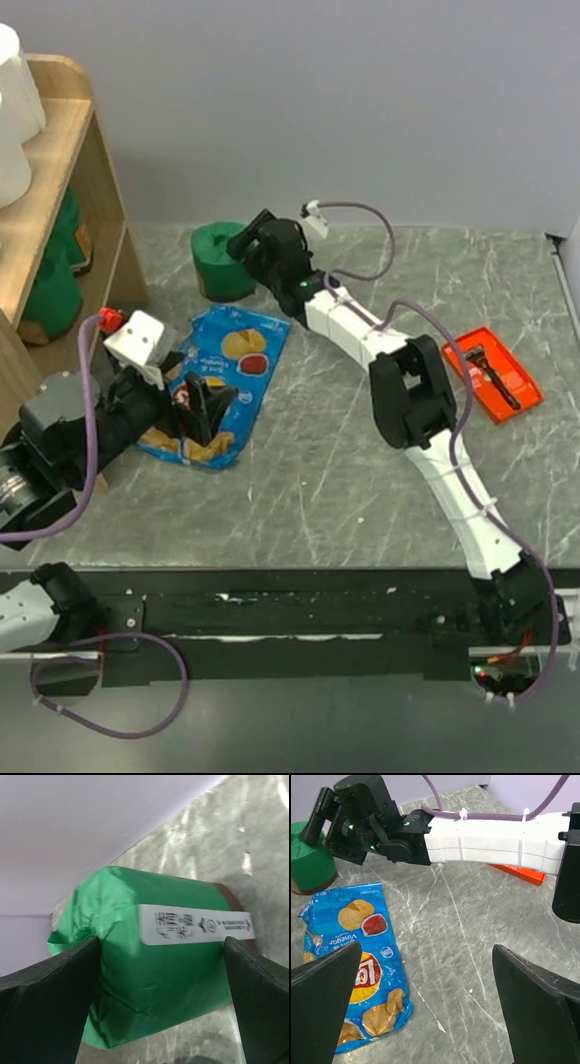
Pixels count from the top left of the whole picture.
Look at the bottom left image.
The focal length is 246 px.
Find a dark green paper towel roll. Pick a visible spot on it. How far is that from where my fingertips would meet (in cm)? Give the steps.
Where the fingertips would meet: at (162, 943), depth ≈ 14.9 cm
Dark green paper towel roll: at (160, 971), depth ≈ 11.9 cm
Ahead = object depth − fingertip depth = 11.9 − 14.9 = -3.0 cm
Right of the fingertips ≈ 0.0 cm
Down from the fingertips ≈ 1.0 cm
Distance = √(ahead² + right² + down²) = √((-3.0)² + 0.0² + 1.0²) = 3.2 cm
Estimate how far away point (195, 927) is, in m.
0.140
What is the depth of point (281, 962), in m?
0.171
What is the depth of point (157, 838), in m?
0.291
